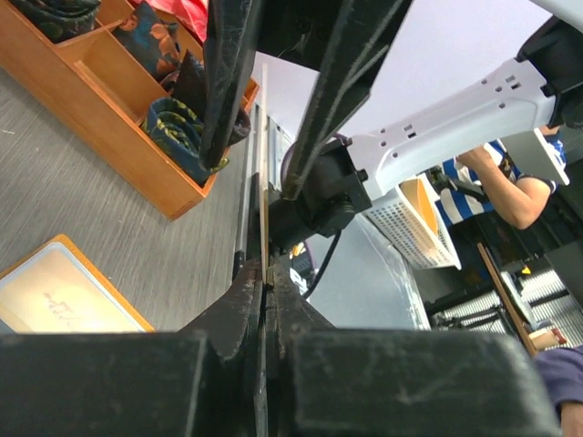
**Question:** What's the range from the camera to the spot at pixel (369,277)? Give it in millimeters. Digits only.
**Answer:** 748

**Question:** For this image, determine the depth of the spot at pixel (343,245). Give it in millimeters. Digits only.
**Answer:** 725

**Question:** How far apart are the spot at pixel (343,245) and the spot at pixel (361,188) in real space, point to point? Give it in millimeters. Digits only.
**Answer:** 317

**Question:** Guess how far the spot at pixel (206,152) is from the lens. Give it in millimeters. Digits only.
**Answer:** 132

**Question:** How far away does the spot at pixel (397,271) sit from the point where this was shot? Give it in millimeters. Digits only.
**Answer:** 900

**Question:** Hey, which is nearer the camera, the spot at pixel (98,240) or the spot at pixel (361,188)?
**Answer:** spot at pixel (98,240)

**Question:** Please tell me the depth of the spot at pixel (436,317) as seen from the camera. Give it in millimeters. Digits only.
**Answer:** 3634

